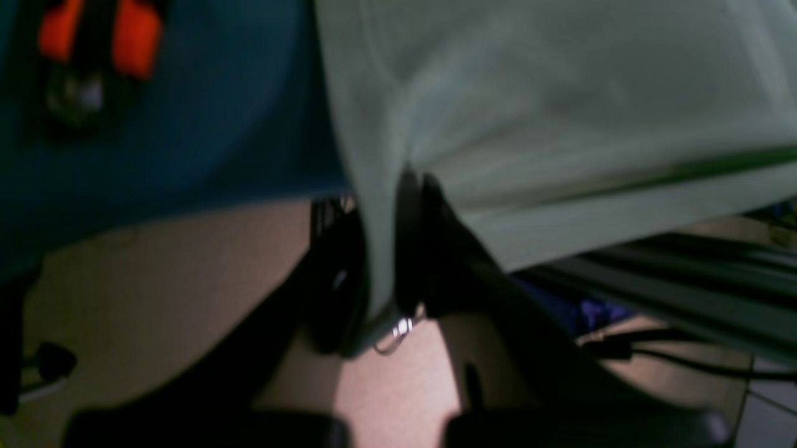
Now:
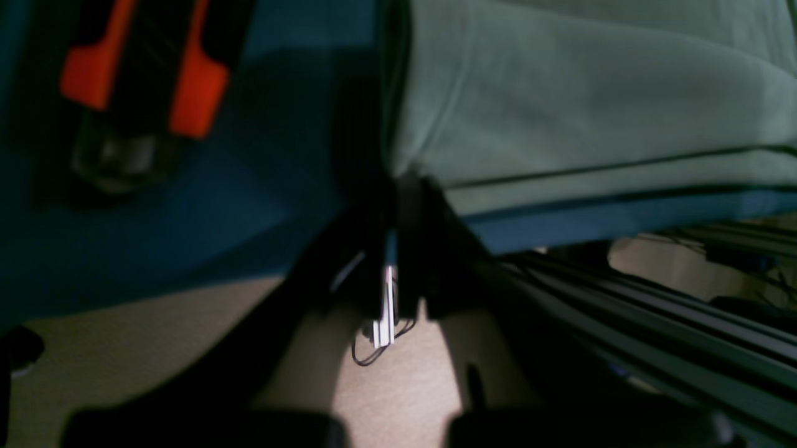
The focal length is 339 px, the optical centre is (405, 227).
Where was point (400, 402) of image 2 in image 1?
[426, 387]
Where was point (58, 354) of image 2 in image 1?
[98, 359]
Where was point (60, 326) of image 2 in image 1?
[97, 333]
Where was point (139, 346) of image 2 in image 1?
[171, 347]
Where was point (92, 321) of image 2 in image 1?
[126, 326]
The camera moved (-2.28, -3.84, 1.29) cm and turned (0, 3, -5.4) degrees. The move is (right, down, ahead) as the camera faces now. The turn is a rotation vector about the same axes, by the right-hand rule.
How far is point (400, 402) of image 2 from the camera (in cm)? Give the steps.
Match in image 1: (426, 387)
Lens distortion: small
Corrected for the turn = (426, 387) rotated by (0, -3, 5.4) degrees = (393, 387)
Shift in y = 387 − 402 = -15 px
Pixels from centre = 387 − 227 = 160 px
Depth = (focal length × move down − pixels from centre × move ahead) ÷ shift = (339 × (-3.84) − 160 × 1.29) ÷ (-15) = (-1301.76 − 206.4) ÷ (-15) = -1508.16 ÷ (-15) = 100.5 cm
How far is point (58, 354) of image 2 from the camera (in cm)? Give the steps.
Match in image 1: (98, 359)
Lens distortion: too large to triangulate
Depth by eye ≈ 68.4 cm
